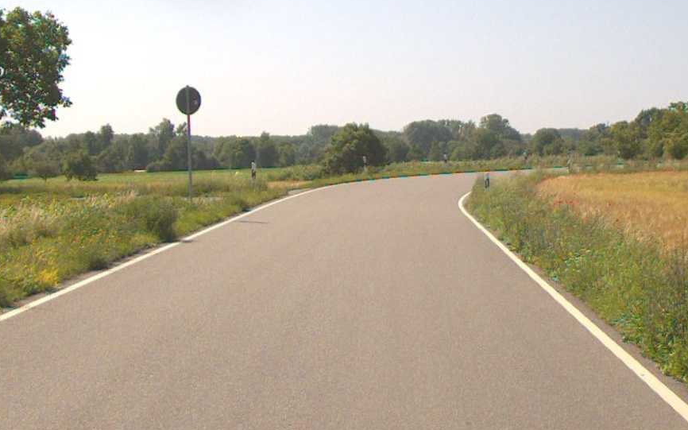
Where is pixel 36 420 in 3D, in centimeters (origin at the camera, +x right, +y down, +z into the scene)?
(-180, 114, 771)

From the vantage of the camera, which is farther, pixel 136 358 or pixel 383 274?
pixel 383 274

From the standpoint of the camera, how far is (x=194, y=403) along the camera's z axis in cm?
795

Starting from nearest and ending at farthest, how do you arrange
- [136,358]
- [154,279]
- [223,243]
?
[136,358] → [154,279] → [223,243]

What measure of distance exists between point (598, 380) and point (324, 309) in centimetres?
434

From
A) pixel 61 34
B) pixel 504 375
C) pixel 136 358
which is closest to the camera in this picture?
pixel 504 375

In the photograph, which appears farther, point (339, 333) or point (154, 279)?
point (154, 279)

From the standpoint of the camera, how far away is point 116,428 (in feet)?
24.4

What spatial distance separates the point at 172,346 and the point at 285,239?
1223cm

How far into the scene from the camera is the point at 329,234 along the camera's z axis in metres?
24.1

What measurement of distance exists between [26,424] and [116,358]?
2.32m

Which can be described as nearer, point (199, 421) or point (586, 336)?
point (199, 421)

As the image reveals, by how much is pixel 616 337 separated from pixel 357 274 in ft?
19.4

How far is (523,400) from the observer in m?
8.13

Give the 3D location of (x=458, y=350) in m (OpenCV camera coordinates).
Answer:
(0.90, 1.02, 10.12)

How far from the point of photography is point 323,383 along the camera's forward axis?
8.86 m

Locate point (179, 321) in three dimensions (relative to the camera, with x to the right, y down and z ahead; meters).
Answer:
(-1.48, 0.92, 11.83)

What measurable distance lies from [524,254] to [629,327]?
8011 millimetres

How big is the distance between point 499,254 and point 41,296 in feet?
27.7

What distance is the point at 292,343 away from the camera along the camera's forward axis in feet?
35.1

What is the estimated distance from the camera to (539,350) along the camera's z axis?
1018 cm

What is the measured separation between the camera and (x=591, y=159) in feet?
252

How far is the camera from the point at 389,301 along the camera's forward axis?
1360 cm
